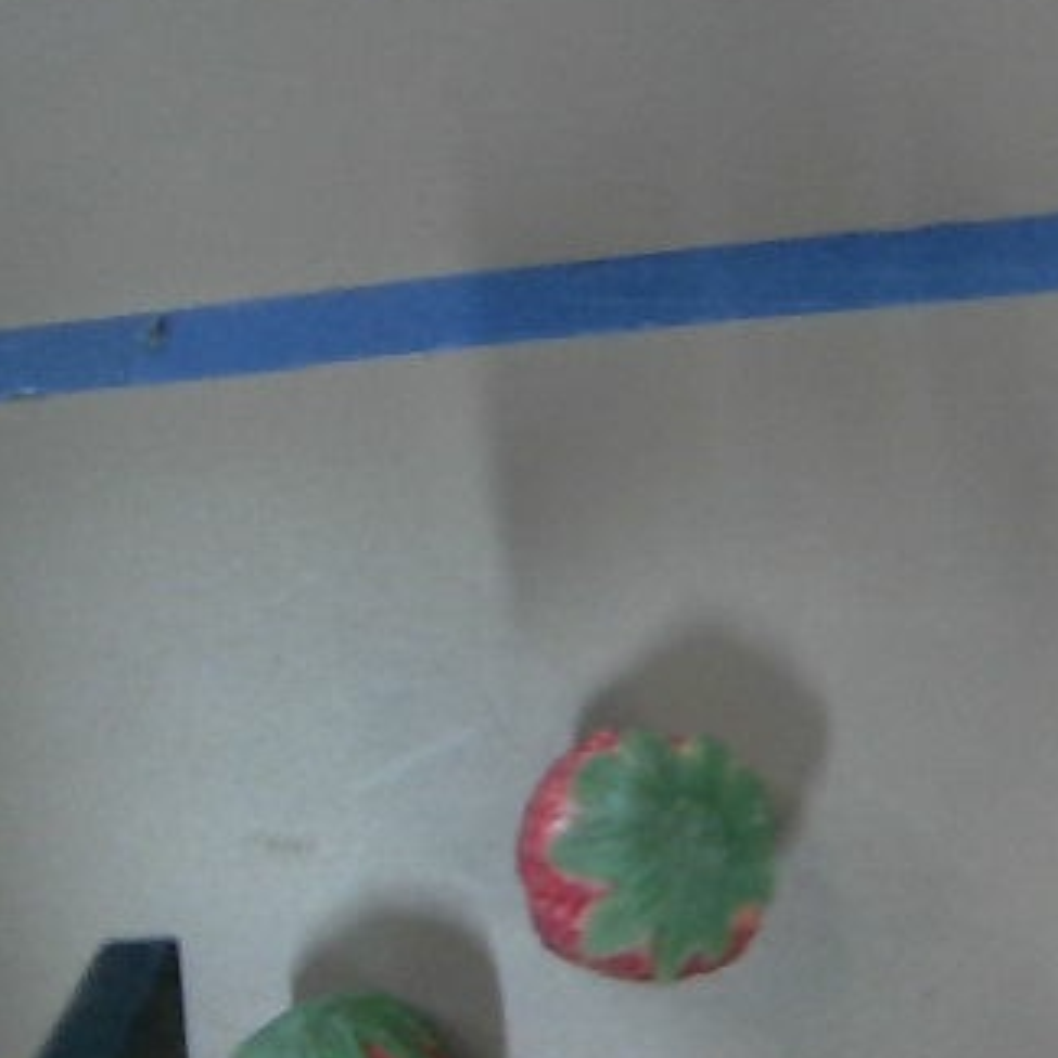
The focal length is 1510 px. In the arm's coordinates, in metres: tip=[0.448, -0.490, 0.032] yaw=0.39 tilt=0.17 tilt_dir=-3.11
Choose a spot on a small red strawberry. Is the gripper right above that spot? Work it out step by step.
Small red strawberry: pixel (649, 828)
Spot straight below the gripper: (648, 905)
Error right in the picture: about -0.001 m
Error up in the picture: about 0.009 m
Picture right, in the arm's axes = (cos(yaw), sin(yaw)) = (cos(0.39), sin(0.39)) = (0.925, 0.380)
Picture up, in the arm's axes = (-sin(yaw), cos(yaw)) = (-0.380, 0.925)
Move = error right * picture right + error up * picture up = -0.001 * (0.925, 0.380) + 0.009 * (-0.380, 0.925) = (-0.004, 0.008) m
New position = tip + move = (0.448, -0.490) + (-0.004, 0.008) = (0.444, -0.482) m
Distance to move = sqrt((-0.004)^2 + 0.008^2) = 0.009 m
Lined up (within 0.02 m)? 0.009 < 0.02, so yes
